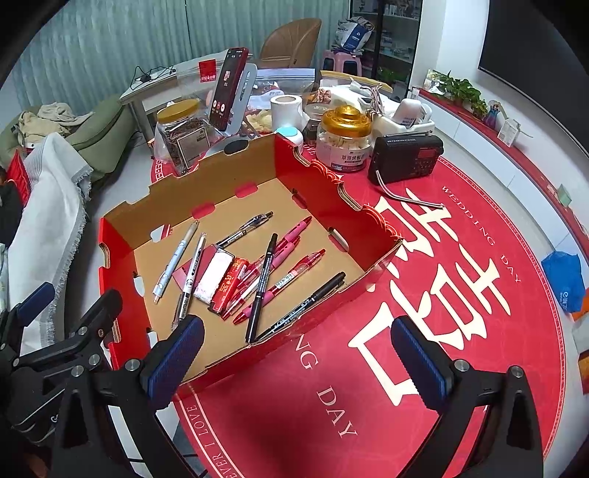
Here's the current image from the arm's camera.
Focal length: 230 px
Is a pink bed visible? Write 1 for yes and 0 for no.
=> 0
